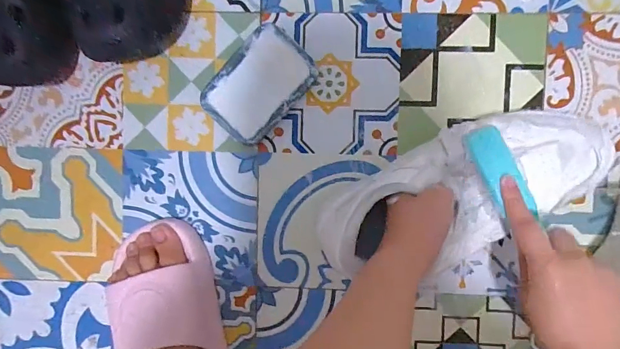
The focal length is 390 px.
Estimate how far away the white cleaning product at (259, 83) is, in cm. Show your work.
Edge pixels: (297, 42), (220, 125)
True span ≈ 12.1 cm
Span in pixels = √((297 − 220)² + (125 − 42)²) = 113 px
Distance from the camera = focal length × true span ÷ span in pixels = 390 × 12.1 ÷ 113 = 41.8 cm
